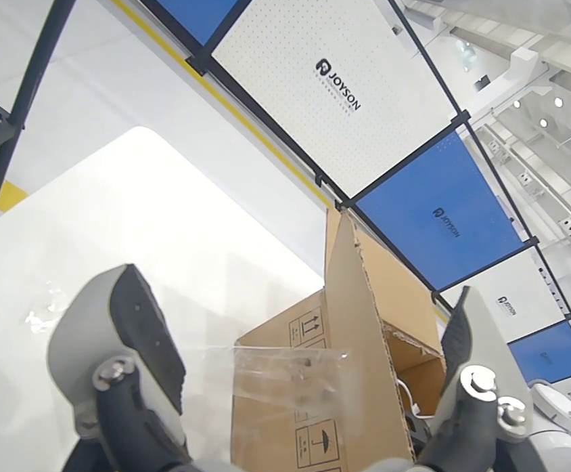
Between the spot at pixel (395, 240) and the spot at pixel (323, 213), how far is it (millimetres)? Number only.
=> 888
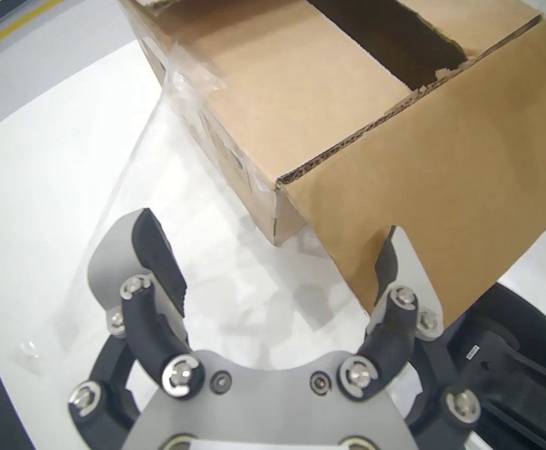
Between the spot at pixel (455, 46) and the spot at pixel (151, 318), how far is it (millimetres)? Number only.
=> 250
